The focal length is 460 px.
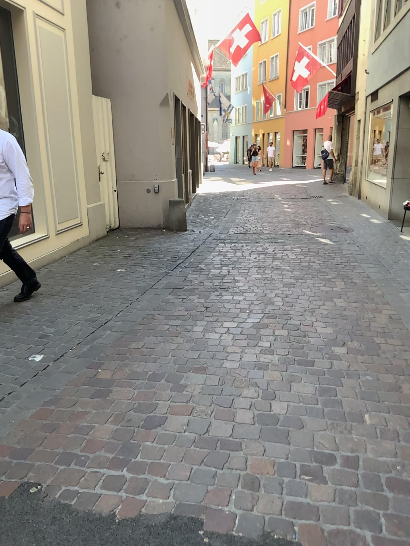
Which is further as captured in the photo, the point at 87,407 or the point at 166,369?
the point at 166,369

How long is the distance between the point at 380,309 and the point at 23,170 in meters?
3.16

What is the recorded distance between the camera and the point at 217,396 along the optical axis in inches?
99.4

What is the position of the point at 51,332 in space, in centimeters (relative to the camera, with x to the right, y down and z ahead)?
(-119, 47, 351)

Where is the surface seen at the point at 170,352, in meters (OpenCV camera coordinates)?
(-0.24, 0.55, 3.12)

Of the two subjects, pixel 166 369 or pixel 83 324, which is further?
pixel 83 324

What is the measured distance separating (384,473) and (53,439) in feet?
4.93

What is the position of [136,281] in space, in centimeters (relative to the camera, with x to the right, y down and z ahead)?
(-73, 11, 481)

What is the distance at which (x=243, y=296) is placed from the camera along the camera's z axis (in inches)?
169

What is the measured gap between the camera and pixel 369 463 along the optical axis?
198 centimetres

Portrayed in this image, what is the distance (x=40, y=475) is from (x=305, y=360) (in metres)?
1.71

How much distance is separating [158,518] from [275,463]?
0.57 m

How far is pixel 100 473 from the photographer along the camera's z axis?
6.33 ft

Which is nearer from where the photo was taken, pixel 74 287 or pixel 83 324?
pixel 83 324

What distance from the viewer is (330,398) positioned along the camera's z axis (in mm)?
2486

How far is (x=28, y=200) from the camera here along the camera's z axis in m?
3.65

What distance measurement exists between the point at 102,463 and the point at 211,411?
2.05 feet

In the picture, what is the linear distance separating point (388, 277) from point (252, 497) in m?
3.69

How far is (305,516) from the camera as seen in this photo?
1.69m

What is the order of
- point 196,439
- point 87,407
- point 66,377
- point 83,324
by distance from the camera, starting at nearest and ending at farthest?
point 196,439 < point 87,407 < point 66,377 < point 83,324

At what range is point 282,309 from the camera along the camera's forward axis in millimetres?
3914

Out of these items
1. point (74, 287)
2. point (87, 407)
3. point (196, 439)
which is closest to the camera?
point (196, 439)

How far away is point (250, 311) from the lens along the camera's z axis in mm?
3875
